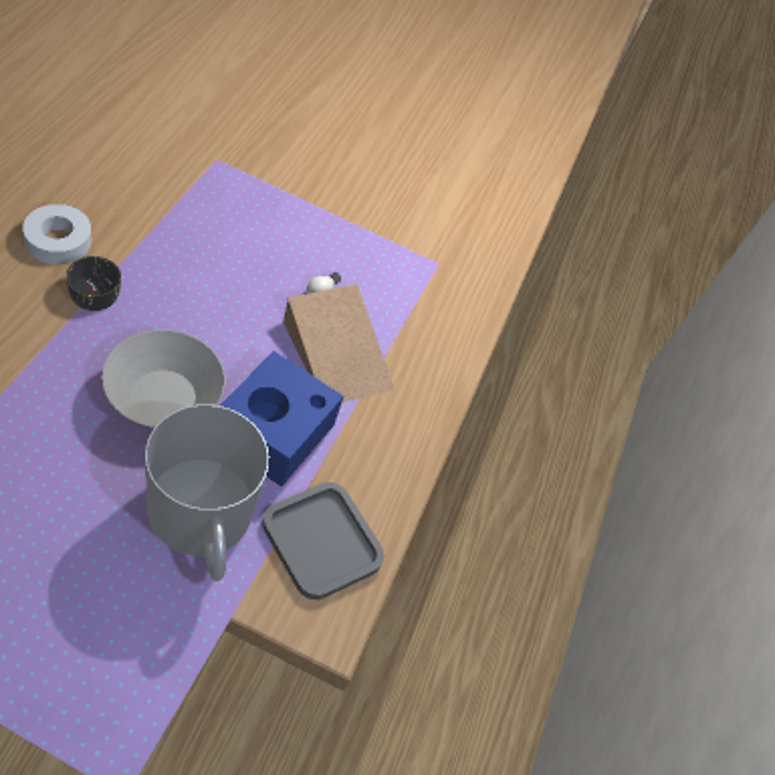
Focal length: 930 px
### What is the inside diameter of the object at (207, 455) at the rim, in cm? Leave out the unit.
9.5

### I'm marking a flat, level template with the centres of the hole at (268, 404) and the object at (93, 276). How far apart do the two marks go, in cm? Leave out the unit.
22.7

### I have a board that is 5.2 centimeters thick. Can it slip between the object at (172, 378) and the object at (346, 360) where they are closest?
Yep.

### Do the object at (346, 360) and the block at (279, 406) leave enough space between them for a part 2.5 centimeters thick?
Nope.

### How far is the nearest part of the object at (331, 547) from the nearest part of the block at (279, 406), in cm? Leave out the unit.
1.6

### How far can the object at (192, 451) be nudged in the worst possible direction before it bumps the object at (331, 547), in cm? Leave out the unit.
1.0

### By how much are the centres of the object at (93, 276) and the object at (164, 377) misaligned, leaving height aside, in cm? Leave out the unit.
14.2

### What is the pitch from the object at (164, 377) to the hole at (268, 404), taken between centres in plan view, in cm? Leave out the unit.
9.8

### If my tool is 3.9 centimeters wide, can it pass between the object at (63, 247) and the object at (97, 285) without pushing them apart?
Nope.

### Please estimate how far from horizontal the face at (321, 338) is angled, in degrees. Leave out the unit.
19

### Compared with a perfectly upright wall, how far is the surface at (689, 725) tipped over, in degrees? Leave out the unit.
0

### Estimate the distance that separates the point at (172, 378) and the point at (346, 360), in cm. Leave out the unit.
16.9

